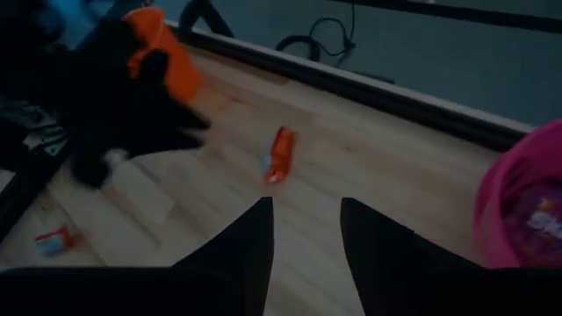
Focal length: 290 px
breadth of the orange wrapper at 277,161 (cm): 2.9
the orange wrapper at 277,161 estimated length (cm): 7.5
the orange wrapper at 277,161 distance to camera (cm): 37.7
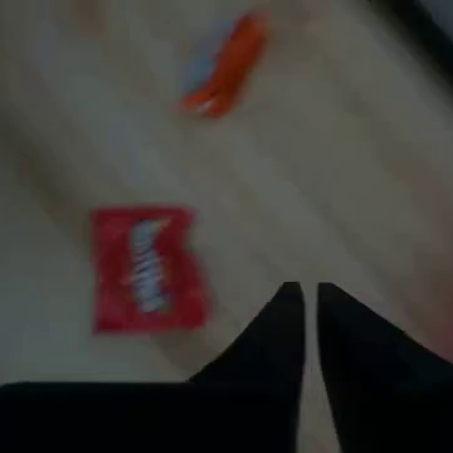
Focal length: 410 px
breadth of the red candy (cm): 6.6
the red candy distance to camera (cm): 27.0
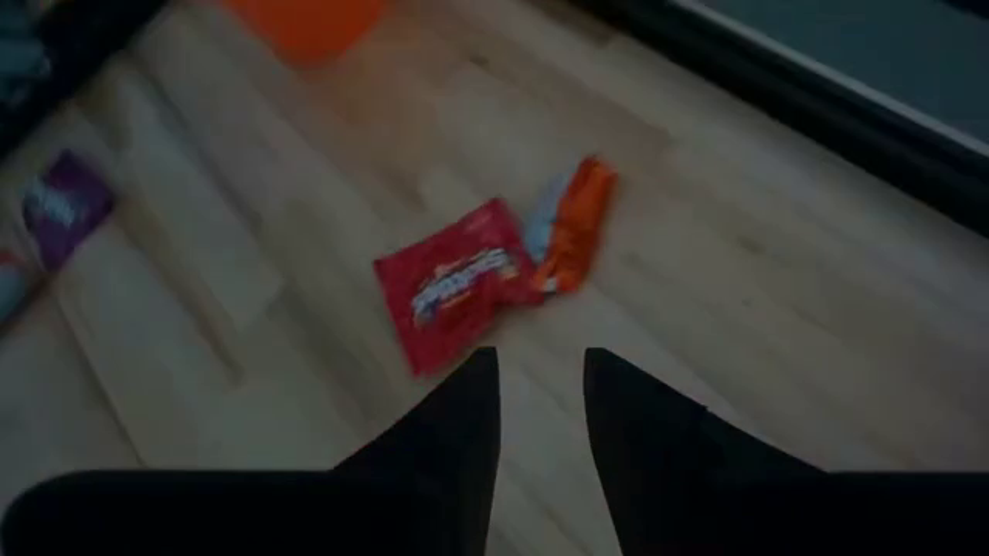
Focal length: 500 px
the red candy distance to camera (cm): 27.3
